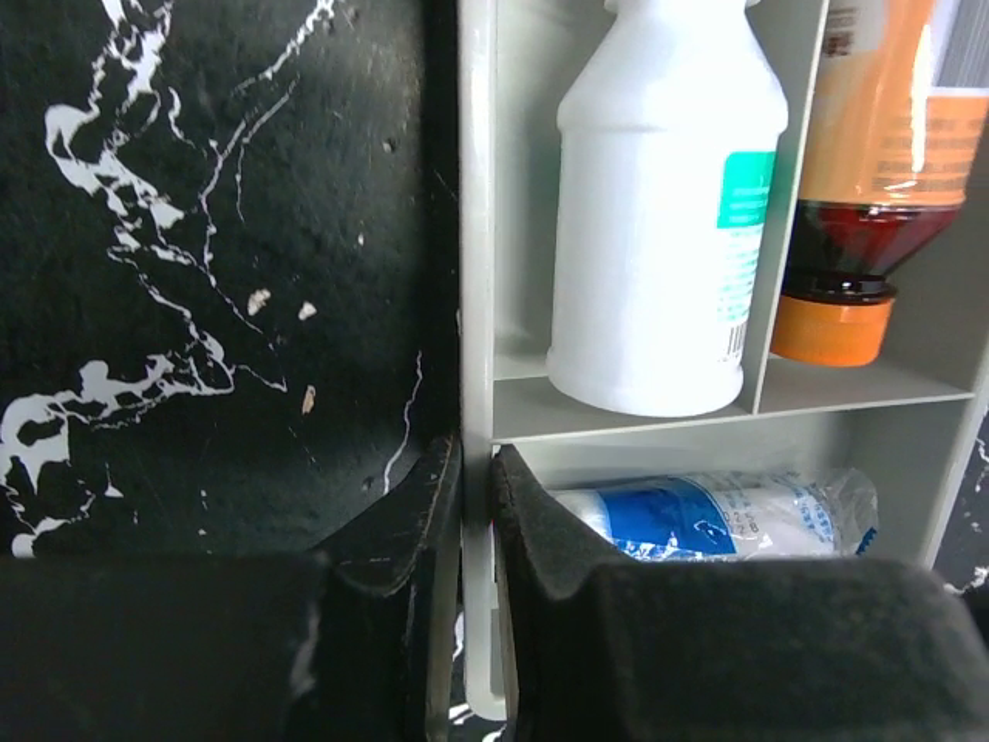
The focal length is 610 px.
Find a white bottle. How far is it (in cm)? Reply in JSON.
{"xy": [665, 217], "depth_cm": 11.4}
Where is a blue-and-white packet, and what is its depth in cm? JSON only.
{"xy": [711, 510], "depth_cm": 17.0}
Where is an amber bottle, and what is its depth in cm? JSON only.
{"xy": [866, 186], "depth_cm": 12.5}
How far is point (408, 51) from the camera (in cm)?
13.5
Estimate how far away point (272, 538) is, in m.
0.17
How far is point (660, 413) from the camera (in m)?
0.13
